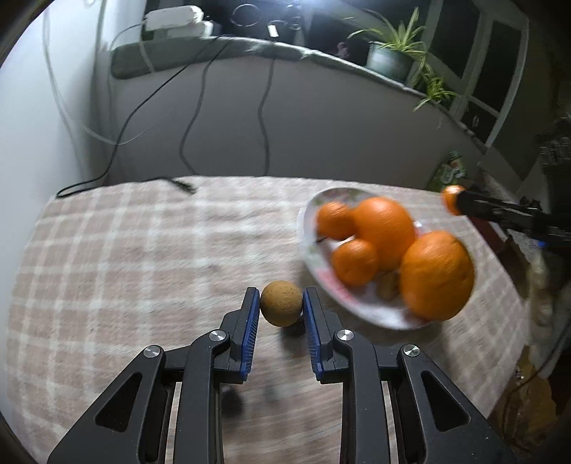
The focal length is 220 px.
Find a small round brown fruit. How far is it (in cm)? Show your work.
Position in the image: (281, 302)
Opposite edges: (281, 280), (281, 327)
Size in pixels = 327 - 280 = 47 px
Real size ≈ 2.7 cm
Distance from the camera = focal length × real size / size in pixels = 220 × 2.7 / 47 = 12.6 cm
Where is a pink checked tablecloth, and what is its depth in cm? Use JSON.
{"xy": [150, 250], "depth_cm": 17.8}
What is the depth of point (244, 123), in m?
0.460
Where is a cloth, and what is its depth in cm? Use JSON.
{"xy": [178, 238], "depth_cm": 19.5}
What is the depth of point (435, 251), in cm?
13.2
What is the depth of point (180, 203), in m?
0.226
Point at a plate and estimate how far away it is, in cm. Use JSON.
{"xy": [360, 307], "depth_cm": 15.2}
